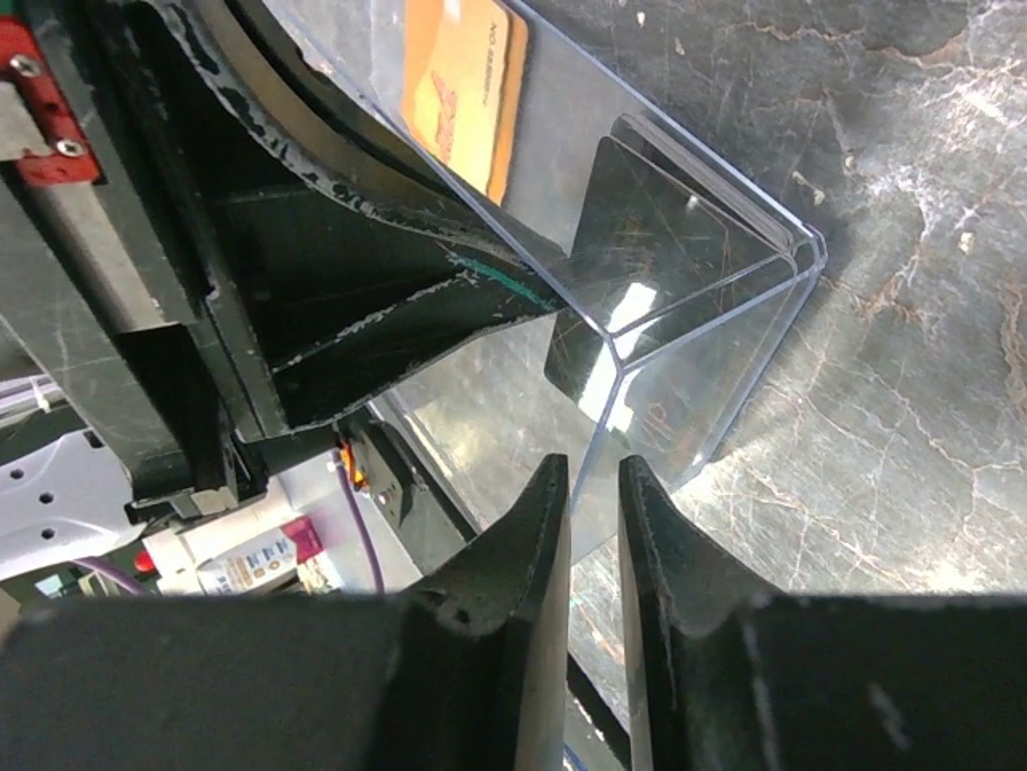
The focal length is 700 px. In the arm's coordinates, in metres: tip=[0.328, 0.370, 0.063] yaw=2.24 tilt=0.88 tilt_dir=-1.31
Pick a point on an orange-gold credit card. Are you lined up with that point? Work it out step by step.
Orange-gold credit card: pixel (462, 32)
Going straight down, the gripper lands at: (751, 379)
Gap right in the image ~ -0.117 m
Gap up in the image ~ 0.072 m
Image right, in the arm's axes = (cos(yaw), sin(yaw)) = (cos(2.24), sin(2.24)) = (-0.620, 0.784)
Image up, in the arm's axes = (-sin(yaw), cos(yaw)) = (-0.784, -0.620)
Move = gap right * image right + gap up * image up = -0.117 * (-0.620, 0.784) + 0.072 * (-0.784, -0.620) = (0.016, -0.136) m
Target = tip + move = (0.328, 0.370) + (0.016, -0.136) = (0.344, 0.234) m
Length of the move = sqrt(0.016**2 + (-0.136)**2) = 0.137 m
Lined up (within 0.02 m)? 0.137 >= 0.02, so no
